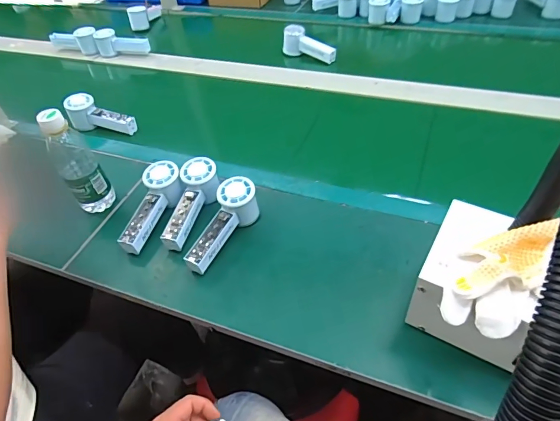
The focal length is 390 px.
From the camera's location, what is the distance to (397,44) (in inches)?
45.90

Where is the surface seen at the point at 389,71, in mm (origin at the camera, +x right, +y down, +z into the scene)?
(367, -467, 1305)

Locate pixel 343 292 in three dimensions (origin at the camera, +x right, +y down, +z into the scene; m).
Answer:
(0.088, 0.113, 0.537)

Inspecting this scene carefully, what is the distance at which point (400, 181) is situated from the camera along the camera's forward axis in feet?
2.299

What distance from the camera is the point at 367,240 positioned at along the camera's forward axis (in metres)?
0.573

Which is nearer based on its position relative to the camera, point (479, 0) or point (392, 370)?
point (392, 370)

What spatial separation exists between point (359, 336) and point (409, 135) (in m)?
0.460

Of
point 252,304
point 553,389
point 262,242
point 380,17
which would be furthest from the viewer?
point 380,17

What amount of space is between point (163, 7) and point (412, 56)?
0.880 metres

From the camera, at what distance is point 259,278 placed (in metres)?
0.566

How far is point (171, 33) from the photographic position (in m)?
1.427

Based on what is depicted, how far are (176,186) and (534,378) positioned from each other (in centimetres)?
54.2

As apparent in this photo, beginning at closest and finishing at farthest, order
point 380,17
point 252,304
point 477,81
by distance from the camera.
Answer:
point 252,304
point 380,17
point 477,81

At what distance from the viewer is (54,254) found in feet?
2.038

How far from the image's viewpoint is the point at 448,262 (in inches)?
16.11

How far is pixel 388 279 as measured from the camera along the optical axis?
0.526m

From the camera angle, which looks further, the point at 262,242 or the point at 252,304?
the point at 262,242

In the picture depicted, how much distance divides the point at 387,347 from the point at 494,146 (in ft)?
1.251

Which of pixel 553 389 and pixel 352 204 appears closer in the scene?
pixel 553 389

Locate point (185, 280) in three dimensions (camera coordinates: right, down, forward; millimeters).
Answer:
(-134, 99, 552)

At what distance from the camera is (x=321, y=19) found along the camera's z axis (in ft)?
4.123

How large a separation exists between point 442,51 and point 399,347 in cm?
103.3

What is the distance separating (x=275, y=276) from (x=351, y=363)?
0.160 metres
